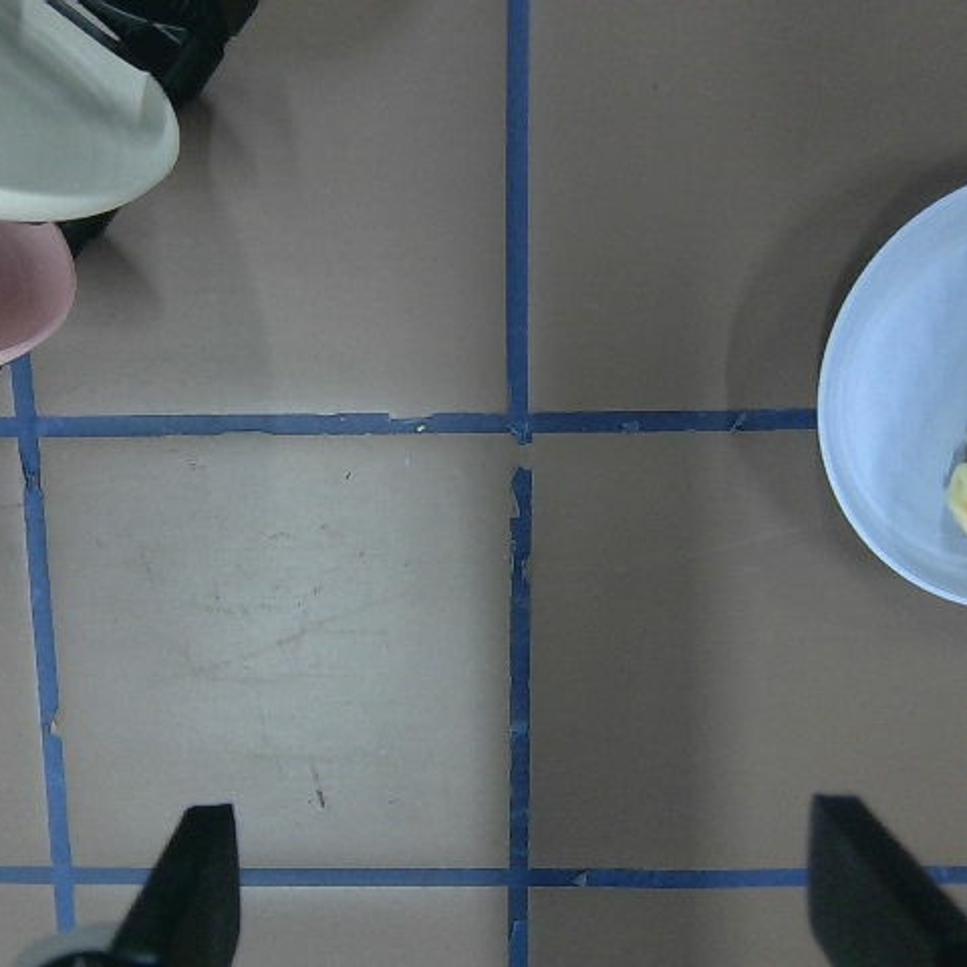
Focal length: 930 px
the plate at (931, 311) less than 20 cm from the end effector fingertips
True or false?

false

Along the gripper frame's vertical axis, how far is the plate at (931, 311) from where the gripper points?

10.8 cm up

